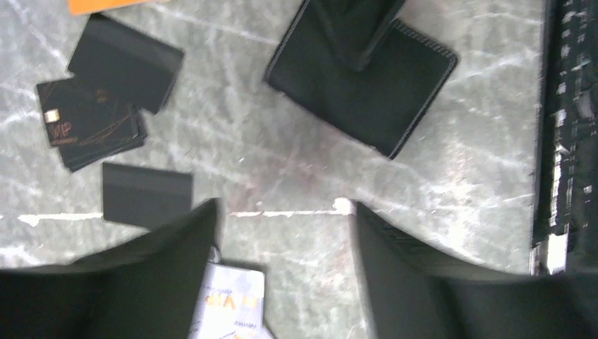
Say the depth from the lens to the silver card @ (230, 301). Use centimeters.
25cm
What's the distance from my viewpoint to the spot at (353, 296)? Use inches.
9in
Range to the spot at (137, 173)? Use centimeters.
25cm
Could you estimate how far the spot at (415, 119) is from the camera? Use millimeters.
191mm
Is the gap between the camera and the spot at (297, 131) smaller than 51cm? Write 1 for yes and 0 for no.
1
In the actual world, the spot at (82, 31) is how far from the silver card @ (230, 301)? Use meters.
0.25m
